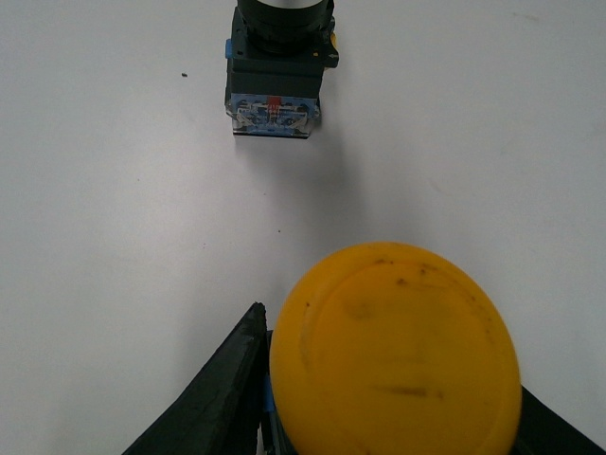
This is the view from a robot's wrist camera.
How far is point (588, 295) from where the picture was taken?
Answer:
6.0 in
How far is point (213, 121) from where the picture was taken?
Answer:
6.1 in
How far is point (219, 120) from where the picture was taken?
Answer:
6.1 in
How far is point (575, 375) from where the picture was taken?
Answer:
5.5 in
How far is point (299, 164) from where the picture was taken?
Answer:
6.0 in
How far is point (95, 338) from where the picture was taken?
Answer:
4.6 in
